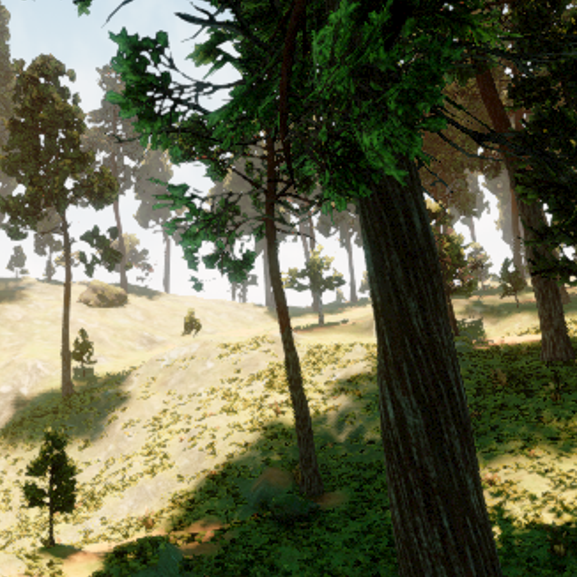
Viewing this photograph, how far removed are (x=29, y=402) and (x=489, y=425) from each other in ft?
98.2

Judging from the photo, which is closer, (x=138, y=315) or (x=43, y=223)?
(x=138, y=315)

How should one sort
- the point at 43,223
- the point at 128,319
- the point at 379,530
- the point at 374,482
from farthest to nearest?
the point at 43,223
the point at 128,319
the point at 374,482
the point at 379,530

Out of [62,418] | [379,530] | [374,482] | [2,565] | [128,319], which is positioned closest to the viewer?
[2,565]

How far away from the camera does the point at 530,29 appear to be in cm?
2437

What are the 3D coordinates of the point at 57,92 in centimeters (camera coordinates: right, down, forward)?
(-1626, -1367, 3750)

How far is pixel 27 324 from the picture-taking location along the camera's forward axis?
2093 inches

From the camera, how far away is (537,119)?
22527mm

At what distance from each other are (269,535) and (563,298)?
31.7m

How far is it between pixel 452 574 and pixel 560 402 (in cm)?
1306

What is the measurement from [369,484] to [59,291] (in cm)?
5433

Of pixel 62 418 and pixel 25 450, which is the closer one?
pixel 25 450

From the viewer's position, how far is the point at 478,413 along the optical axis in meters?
23.3

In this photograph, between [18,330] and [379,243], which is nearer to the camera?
[379,243]

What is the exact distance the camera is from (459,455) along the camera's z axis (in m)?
11.1

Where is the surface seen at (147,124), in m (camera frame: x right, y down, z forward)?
(-1.65, -1.88, 6.33)

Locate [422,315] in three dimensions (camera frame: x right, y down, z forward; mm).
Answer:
(2469, 533, 11449)

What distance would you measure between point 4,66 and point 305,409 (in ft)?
212

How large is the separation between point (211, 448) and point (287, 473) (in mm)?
4609

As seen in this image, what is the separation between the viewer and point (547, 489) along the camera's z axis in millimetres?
17620

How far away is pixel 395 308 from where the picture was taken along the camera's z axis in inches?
455

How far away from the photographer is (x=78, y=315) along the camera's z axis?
57132 mm

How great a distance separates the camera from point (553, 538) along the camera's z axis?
15727 millimetres
